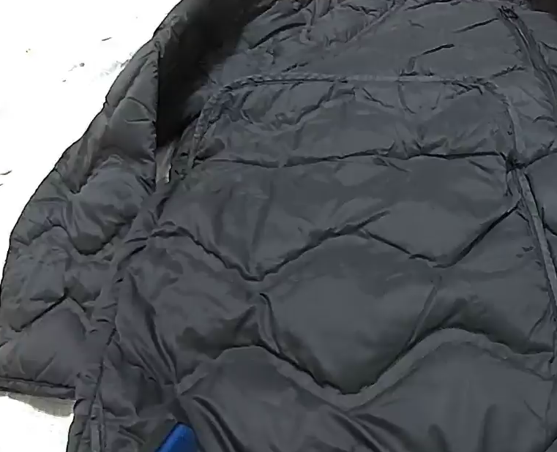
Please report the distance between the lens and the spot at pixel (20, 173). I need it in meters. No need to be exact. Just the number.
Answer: 0.38
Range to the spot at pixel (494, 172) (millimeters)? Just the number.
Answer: 254
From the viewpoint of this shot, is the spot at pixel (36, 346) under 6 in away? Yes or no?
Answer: no
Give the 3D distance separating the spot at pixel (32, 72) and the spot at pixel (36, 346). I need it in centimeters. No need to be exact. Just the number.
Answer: 49
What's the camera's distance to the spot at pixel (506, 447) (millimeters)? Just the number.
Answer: 151
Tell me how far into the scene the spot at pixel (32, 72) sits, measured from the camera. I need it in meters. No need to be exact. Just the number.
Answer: 0.56
